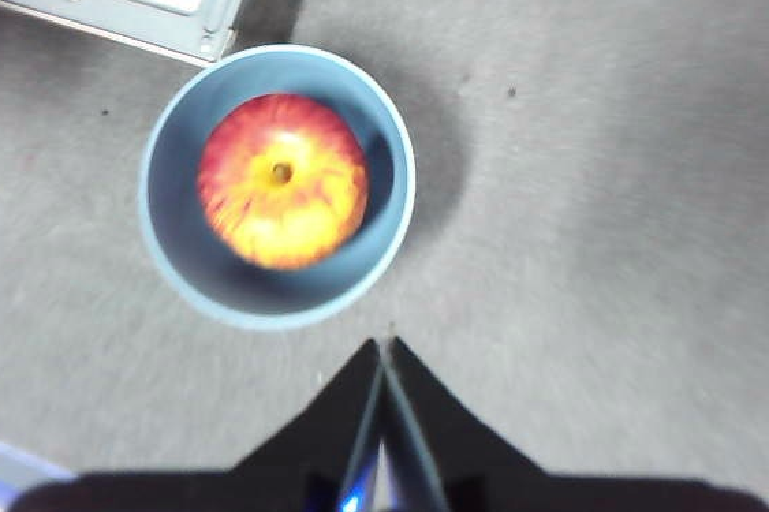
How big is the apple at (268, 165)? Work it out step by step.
Real size ~ 7.4 cm
Edge pixels: (222, 119), (344, 241)
Apparent size = sqrt((344 - 222)**2 + (241 - 119)**2) = 173 px
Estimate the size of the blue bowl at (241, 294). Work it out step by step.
Real size ~ 12.4 cm
Edge pixels: (276, 45), (276, 328)
Apparent size = 328 - 45 = 283 px
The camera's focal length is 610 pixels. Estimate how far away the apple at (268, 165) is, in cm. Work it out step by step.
Depth = focal length * real size / apparent size = 610 * 7.4 / 173 = 26.1 cm
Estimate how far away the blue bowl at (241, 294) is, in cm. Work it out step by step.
Depth = focal length * real size / apparent size = 610 * 12.4 / 283 = 26.7 cm
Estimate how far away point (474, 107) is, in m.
0.315
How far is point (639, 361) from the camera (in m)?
0.290
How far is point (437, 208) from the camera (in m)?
0.312
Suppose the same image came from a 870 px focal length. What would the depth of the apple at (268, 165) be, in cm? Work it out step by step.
Depth = focal length * real size / apparent size = 870 * 7.4 / 173 = 37.2 cm
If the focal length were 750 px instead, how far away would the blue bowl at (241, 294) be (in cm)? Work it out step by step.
Depth = focal length * real size / apparent size = 750 * 12.4 / 283 = 32.9 cm
